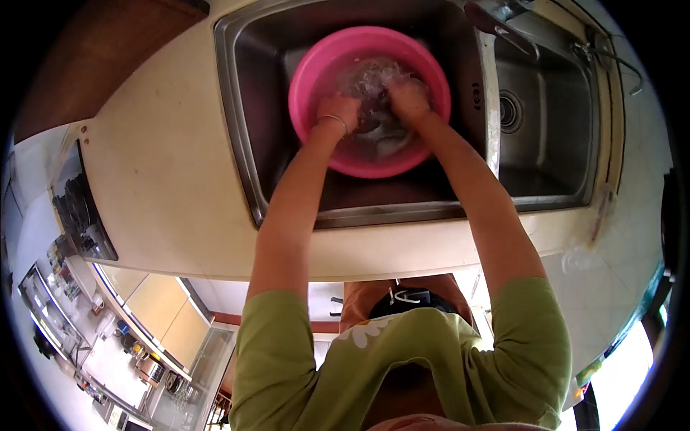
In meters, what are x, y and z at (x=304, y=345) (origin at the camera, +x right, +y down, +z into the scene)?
(-0.035, 0.118, 0.190)

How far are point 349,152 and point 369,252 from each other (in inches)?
7.75

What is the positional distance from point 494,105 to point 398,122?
0.656 feet

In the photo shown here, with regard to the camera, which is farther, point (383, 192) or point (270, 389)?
point (383, 192)

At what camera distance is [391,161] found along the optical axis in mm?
401

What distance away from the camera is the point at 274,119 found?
389 mm

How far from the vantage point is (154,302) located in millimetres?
1124

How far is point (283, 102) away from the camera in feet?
1.274

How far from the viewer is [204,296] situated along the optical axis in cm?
170.5

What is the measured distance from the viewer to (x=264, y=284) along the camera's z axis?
0.222 metres

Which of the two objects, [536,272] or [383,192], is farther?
[383,192]

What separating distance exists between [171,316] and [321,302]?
1226mm

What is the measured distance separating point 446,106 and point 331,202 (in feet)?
0.932

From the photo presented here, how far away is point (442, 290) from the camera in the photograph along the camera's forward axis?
20.70 inches

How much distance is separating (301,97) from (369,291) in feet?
1.568

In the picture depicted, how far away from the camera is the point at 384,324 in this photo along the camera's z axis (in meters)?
0.251

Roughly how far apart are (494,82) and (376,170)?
10.66 inches

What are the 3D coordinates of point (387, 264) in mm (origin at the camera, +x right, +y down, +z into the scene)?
(74, 63, 341)

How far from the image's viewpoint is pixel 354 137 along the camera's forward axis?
0.407 m

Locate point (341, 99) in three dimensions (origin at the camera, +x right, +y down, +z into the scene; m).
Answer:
(0.003, -0.215, 0.339)
